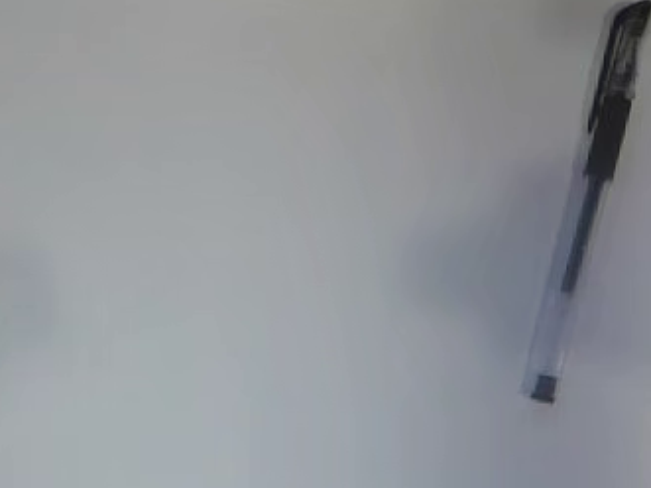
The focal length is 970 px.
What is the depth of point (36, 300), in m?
0.321
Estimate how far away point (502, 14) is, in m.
0.353
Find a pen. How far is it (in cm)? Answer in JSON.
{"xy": [630, 20], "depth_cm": 35.0}
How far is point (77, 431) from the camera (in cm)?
31.7
